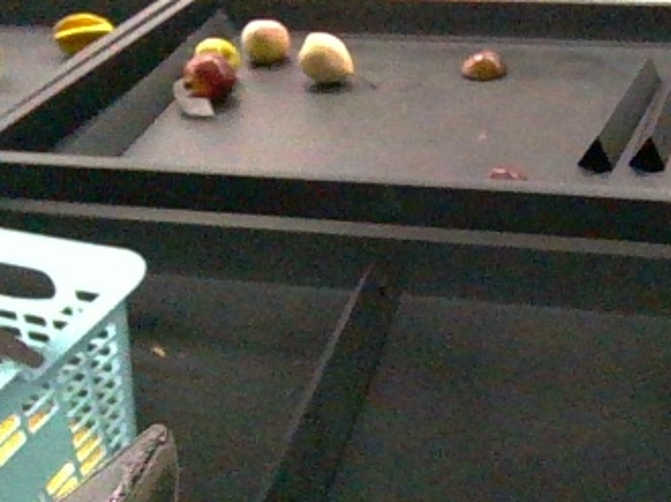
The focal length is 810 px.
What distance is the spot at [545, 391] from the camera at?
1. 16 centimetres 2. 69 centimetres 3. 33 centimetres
2.

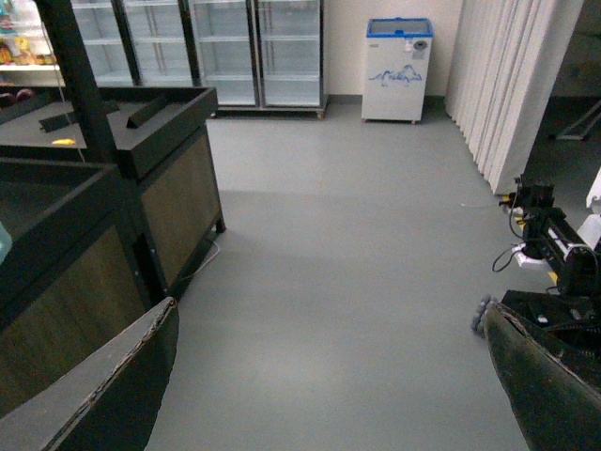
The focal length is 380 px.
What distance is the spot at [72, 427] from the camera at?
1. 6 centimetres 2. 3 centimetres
1.

